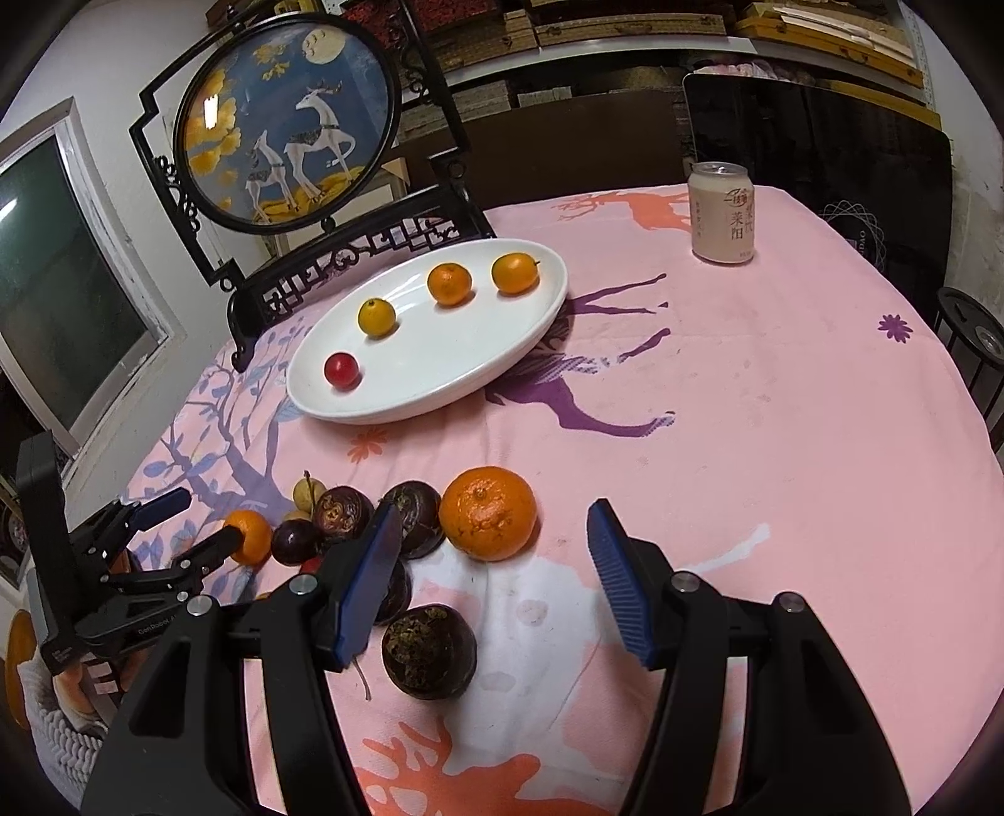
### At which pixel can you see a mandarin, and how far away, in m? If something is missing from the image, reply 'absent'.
(488, 513), 0.163m

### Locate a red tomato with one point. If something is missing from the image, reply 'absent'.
(342, 369)

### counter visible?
yes

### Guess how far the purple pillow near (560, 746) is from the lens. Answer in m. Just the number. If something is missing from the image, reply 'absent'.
absent

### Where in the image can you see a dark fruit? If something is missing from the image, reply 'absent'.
(428, 648)

